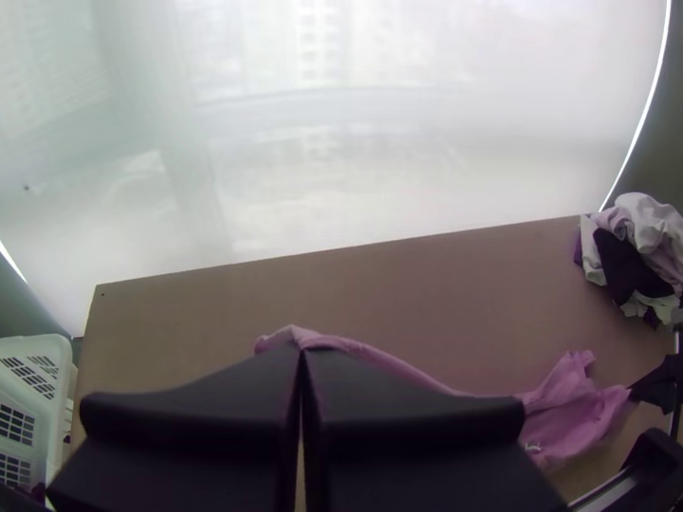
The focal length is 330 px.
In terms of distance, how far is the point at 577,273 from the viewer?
22.00 inches

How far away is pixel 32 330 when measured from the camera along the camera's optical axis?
73.8cm

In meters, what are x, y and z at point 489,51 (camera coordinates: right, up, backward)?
(0.297, 0.388, -0.493)

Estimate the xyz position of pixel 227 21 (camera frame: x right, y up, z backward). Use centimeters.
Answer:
(-15.7, 35.3, -37.4)

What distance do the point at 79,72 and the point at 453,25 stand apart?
25.18 inches

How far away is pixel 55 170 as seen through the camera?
1.440 ft

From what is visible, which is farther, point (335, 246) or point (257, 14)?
point (335, 246)

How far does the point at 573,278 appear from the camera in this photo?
0.551 metres

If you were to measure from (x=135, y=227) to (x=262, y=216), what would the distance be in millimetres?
283

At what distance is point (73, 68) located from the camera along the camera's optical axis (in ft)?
1.086

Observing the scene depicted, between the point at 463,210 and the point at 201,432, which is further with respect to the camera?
the point at 463,210

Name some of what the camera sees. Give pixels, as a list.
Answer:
- white slotted basket (18, 354)

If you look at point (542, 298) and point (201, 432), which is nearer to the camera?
point (201, 432)

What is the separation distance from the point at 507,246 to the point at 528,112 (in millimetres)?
325

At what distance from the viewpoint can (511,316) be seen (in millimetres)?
489

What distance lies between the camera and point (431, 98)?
0.554m

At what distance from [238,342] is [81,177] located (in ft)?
1.494

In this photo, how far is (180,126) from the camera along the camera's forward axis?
481mm
